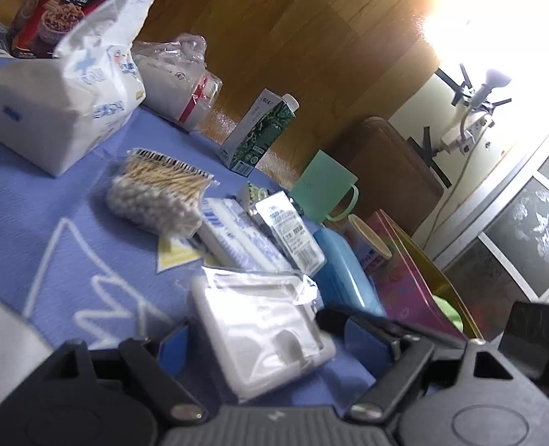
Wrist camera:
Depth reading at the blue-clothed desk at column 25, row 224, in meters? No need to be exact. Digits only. 0.12
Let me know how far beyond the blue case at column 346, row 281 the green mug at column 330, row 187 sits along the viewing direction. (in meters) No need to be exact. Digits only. 0.18
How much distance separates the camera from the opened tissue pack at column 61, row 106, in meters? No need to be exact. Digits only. 0.13
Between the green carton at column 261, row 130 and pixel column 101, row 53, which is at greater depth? green carton at column 261, row 130
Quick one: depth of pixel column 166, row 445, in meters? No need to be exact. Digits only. 0.05
